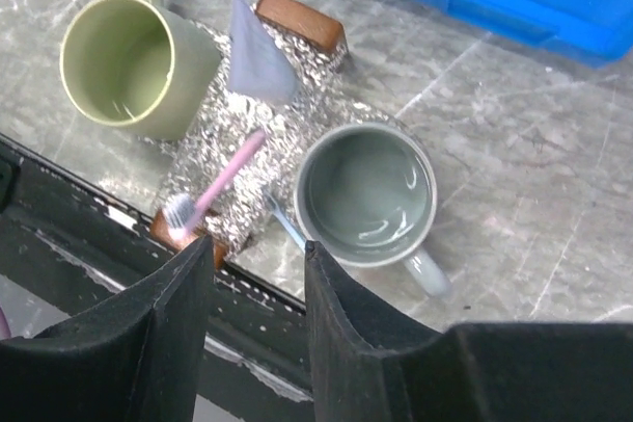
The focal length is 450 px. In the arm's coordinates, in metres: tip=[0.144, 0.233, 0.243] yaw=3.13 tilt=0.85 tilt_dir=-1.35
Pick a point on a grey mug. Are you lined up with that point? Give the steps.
Grey mug: pixel (364, 195)
Spot straight below the gripper: (338, 202)
Error right in the picture ≈ 0.020 m
Error up in the picture ≈ 0.004 m
Picture right, in the arm's axes = (cos(yaw), sin(yaw)) = (cos(3.13), sin(3.13)) = (-1.000, 0.012)
Picture up, in the arm's axes = (-sin(yaw), cos(yaw)) = (-0.012, -1.000)
Move = error right × picture right + error up × picture up = 0.020 × (-1.000, 0.012) + 0.004 × (-0.012, -1.000) = (-0.020, -0.004) m
New position = tip + move = (0.144, 0.233) + (-0.020, -0.004) = (0.124, 0.229) m
Distance to move = √((-0.020)² + (-0.004)²) = 0.02040 m
Lined up (within 0.02 m)? 0.02040 ≥ 0.02, so no
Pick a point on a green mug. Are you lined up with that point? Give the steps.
Green mug: pixel (138, 55)
Spot straight below the gripper: (338, 202)
Error right in the picture ≈ -0.175 m
Error up in the picture ≈ 0.126 m
Picture right, in the arm's axes = (cos(yaw), sin(yaw)) = (cos(3.13), sin(3.13)) = (-1.000, 0.012)
Picture up, in the arm's axes = (-sin(yaw), cos(yaw)) = (-0.012, -1.000)
Move = error right × picture right + error up × picture up = -0.175 × (-1.000, 0.012) + 0.126 × (-0.012, -1.000) = (0.173, -0.128) m
New position = tip + move = (0.144, 0.233) + (0.173, -0.128) = (0.317, 0.105) m
Distance to move = √(0.173² + (-0.128)²) = 0.215 m
Lined up (within 0.02 m)? 0.215 ≥ 0.02, so no
